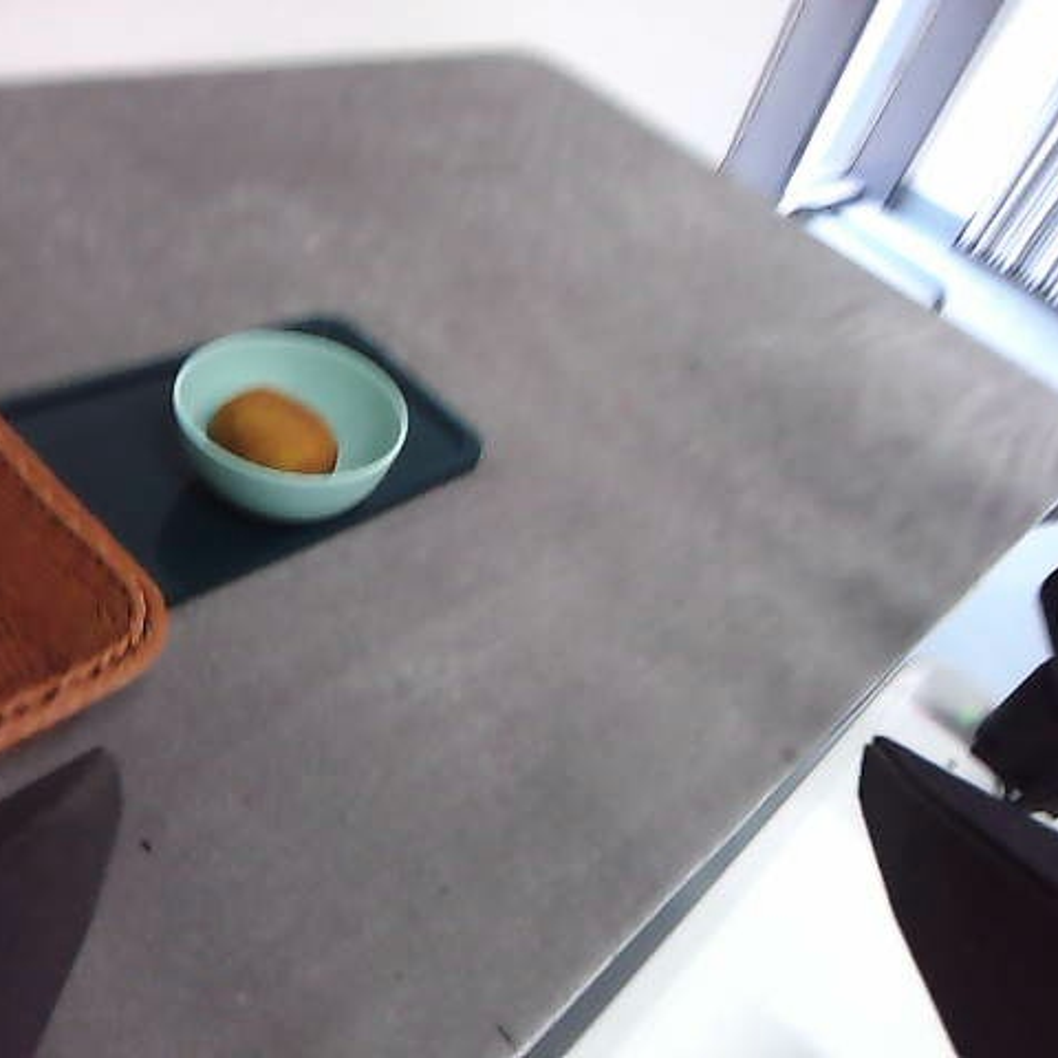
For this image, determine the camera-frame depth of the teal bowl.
572 millimetres
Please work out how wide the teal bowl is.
120 millimetres
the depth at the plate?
538 millimetres
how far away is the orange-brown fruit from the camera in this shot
525 millimetres
